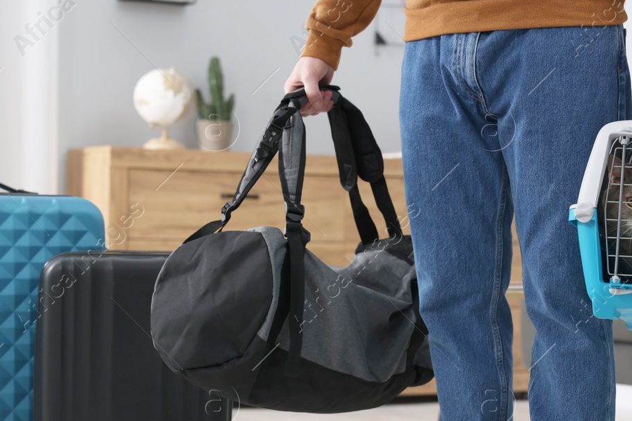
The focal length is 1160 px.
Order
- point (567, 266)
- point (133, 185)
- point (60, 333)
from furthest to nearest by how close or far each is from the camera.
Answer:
point (133, 185) > point (60, 333) > point (567, 266)

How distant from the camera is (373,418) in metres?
3.44

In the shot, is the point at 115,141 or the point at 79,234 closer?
the point at 79,234

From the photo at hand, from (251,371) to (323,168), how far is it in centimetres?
226

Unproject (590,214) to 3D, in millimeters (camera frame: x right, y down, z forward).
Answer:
(306, 4, 1283)

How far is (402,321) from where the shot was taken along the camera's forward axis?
163 centimetres

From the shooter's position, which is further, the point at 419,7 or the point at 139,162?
the point at 139,162

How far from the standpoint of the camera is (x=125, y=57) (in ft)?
13.1

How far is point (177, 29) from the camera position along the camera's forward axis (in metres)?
4.06

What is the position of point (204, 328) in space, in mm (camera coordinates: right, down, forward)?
(-142, 150, 1474)

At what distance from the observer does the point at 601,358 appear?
146cm

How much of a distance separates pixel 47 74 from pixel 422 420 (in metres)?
1.64

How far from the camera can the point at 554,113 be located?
1.44m

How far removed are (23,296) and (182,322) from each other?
0.52 meters

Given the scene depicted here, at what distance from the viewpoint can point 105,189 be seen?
3.52 meters

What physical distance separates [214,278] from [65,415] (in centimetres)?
44

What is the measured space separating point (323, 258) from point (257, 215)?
25cm

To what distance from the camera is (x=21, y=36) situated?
12.4 feet

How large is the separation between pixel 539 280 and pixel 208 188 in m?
2.20

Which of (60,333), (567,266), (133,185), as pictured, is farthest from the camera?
(133,185)

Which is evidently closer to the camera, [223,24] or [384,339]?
[384,339]

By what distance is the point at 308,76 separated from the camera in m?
1.65

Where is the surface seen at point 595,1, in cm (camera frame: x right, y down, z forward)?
(35, -26, 145)
